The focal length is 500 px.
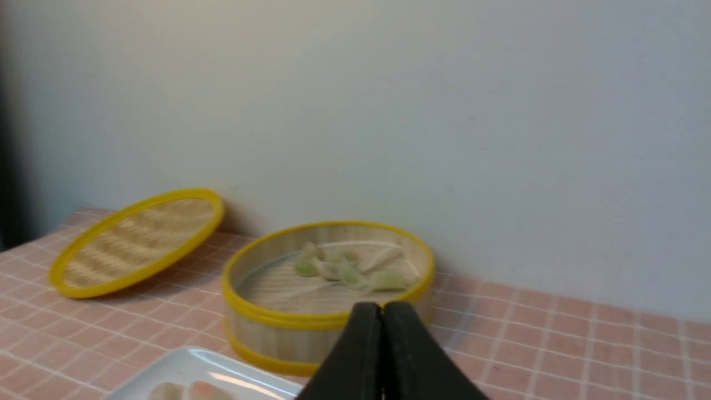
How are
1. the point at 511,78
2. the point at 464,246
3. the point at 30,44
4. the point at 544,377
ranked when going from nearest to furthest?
the point at 544,377 → the point at 511,78 → the point at 464,246 → the point at 30,44

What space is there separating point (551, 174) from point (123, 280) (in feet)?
1.877

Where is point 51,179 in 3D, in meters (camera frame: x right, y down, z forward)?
(-0.672, -0.064, 1.081)

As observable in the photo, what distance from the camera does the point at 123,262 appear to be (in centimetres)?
77.6

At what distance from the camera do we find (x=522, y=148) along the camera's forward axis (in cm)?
62.1

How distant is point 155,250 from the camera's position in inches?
30.97

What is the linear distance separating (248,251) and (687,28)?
0.566 meters

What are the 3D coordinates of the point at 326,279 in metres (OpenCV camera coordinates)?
(-0.051, 0.091, 0.651)

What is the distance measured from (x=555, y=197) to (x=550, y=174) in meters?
0.030

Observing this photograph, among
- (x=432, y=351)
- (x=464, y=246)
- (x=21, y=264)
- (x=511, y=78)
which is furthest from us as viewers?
(x=21, y=264)

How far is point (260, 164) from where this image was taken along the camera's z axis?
2.668ft

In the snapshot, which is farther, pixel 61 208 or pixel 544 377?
pixel 61 208

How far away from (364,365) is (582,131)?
57.0 cm

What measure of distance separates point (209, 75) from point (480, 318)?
0.549m

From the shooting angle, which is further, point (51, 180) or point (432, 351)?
point (51, 180)

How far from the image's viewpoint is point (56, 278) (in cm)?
74.6

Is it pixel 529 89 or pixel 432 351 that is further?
pixel 529 89

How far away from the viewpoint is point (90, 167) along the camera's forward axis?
1006 mm

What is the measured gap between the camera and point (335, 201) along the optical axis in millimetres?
773

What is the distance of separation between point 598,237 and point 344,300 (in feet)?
1.047

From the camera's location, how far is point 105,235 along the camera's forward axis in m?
0.849

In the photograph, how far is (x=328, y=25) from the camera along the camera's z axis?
26.73 inches

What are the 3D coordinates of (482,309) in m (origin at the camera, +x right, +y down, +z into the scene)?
(0.147, 0.127, 0.636)
